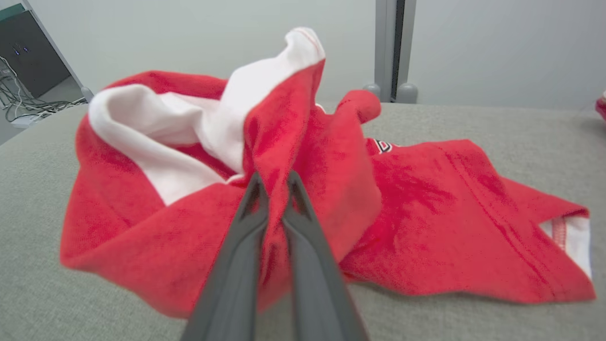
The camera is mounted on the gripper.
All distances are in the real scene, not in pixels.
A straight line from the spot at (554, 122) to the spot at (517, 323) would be 215 mm long.
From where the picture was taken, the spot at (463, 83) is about 546 mm away.
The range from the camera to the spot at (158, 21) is 640 mm.
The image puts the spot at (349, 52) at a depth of 562 mm.
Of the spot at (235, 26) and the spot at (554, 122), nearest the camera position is the spot at (554, 122).
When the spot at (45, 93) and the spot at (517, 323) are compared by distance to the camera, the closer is the spot at (517, 323).
